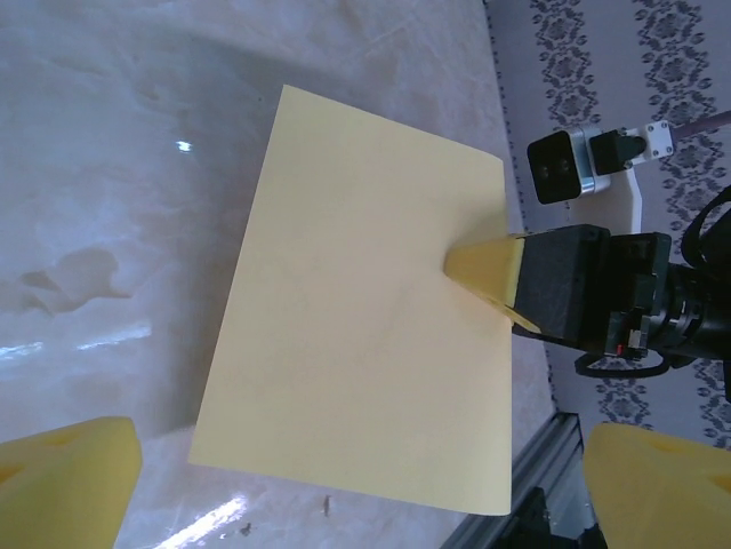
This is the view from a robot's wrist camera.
Question: Is the surface at x=593, y=341 less than 48cm out from the lens?
Answer: Yes.

Question: What's the straight distance from the surface at x=282, y=101 over to the surface at x=343, y=528? Round it.
Answer: Approximately 28cm.

Question: So is the surface at x=179, y=436 further from the camera than 10cm, would you say?
Answer: Yes.

Question: Which is the more distant of the surface at x=462, y=413 and the surface at x=708, y=165?
Answer: The surface at x=708, y=165.

Question: I want the one farther from the camera, the surface at x=343, y=528 or the surface at x=282, y=101.
Answer: The surface at x=343, y=528.

Question: So how far away from us is the surface at x=328, y=288 in this picture? Round it.
Answer: Approximately 21cm.

Question: How far is the surface at x=328, y=288 from the surface at x=593, y=341? Round it.
Answer: Approximately 13cm.

